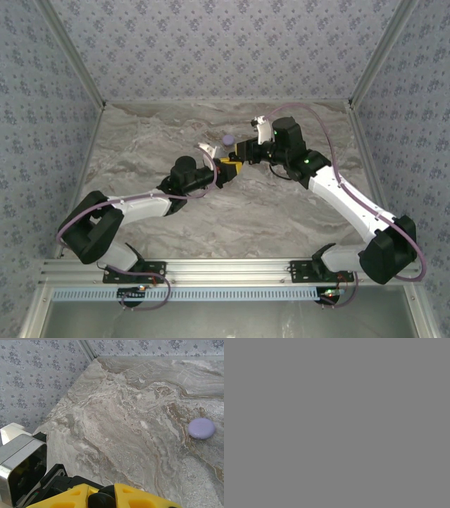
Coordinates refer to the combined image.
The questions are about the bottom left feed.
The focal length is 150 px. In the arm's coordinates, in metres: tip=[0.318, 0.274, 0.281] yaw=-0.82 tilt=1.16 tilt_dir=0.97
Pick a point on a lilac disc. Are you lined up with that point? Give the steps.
Lilac disc: at (201, 428)
Going straight down, the gripper lands at: (101, 491)
Error right in the image ≈ 0.124 m
Error up in the image ≈ 0.176 m
Image right, in the arm's axes = (cos(yaw), sin(yaw)) = (cos(-0.82), sin(-0.82)) = (0.682, -0.731)
Image up, in the arm's axes = (-sin(yaw), cos(yaw)) = (0.731, 0.682)
Move = error right × image right + error up × image up = 0.124 × (0.682, -0.731) + 0.176 × (0.731, 0.682) = (0.213, 0.029) m
Target = tip + move = (0.318, 0.274) + (0.213, 0.029) = (0.531, 0.303) m
Length of the move = √(0.213² + 0.029²) = 0.215 m
Lined up (within 0.02 m)? 0.215 ≥ 0.02, so no
